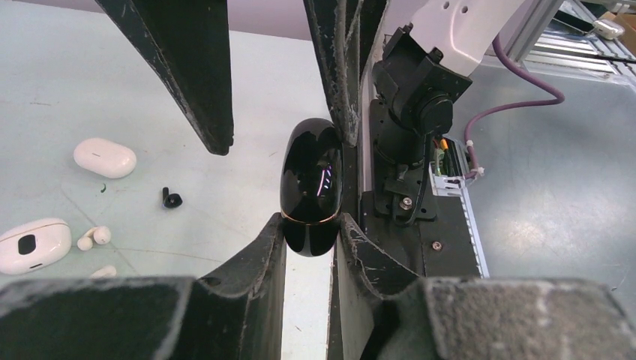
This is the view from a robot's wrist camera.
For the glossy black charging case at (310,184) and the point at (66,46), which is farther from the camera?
point at (66,46)
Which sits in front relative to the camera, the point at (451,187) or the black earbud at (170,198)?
black earbud at (170,198)
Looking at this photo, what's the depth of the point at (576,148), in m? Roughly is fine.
0.47
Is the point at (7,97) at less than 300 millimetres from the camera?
no
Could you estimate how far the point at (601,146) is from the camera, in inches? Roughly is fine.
19
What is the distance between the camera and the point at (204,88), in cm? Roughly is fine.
13
